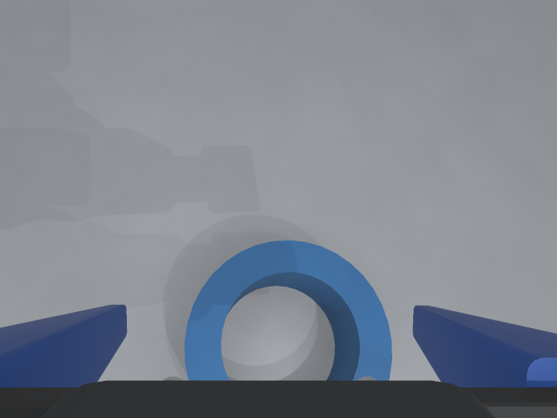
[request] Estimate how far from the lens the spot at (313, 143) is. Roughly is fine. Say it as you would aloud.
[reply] thirty-three centimetres
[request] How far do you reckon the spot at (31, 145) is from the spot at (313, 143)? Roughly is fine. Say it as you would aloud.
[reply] twenty centimetres
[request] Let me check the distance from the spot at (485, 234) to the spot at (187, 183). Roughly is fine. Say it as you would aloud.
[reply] twenty-three centimetres
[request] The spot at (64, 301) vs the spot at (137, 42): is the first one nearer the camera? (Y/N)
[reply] Y
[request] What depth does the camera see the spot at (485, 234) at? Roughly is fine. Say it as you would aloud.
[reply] thirty-two centimetres
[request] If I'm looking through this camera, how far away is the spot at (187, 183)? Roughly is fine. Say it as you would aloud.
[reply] thirty centimetres
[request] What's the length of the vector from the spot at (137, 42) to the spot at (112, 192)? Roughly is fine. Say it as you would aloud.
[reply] thirteen centimetres
